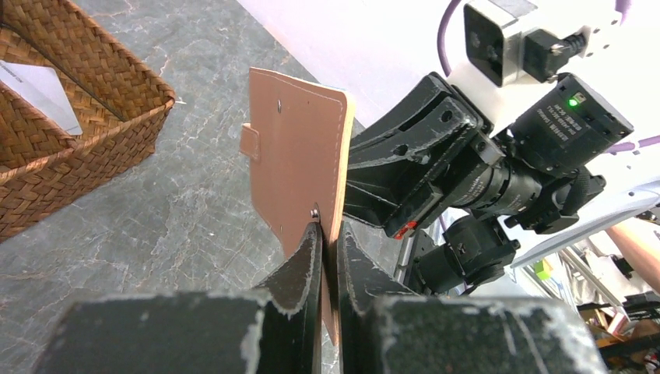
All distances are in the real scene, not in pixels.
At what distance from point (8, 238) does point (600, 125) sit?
1.344ft

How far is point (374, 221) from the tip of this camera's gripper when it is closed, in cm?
9.6

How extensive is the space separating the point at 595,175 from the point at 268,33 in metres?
0.626

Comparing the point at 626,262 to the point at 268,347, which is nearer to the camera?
the point at 268,347

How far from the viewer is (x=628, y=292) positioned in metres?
1.193

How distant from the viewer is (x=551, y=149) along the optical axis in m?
0.235

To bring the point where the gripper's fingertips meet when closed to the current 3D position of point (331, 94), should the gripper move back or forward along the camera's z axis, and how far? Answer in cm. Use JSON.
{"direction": "back", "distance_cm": 3.6}

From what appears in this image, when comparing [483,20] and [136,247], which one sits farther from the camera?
[136,247]

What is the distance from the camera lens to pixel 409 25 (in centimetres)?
64.5

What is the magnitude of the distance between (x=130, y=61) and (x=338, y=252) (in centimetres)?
30.7

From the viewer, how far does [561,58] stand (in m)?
0.170

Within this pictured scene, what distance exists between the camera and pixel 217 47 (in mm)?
544

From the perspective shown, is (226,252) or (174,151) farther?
(174,151)

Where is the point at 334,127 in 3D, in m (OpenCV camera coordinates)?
(0.000, -0.020, 0.113)

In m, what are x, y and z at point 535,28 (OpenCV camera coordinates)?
(0.103, -0.082, 0.172)

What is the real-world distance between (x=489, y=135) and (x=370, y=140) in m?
0.073

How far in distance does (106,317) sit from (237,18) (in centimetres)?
72.4

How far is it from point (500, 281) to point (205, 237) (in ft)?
2.023

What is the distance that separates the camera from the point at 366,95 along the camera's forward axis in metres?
0.733

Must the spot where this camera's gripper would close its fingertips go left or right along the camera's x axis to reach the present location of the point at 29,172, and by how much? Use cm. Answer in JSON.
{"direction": "left", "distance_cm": 18.3}

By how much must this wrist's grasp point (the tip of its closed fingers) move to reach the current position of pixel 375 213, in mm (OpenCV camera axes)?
(31, -1, 91)

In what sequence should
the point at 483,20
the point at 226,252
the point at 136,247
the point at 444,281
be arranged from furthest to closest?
the point at 444,281 > the point at 226,252 > the point at 136,247 > the point at 483,20

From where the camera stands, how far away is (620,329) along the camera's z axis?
8.851ft

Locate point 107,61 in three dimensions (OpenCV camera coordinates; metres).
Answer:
(-0.217, -0.119, 0.316)

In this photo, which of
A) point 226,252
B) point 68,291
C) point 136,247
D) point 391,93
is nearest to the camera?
point 68,291

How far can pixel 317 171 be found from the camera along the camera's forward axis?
12.7 centimetres

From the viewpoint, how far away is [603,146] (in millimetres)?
224
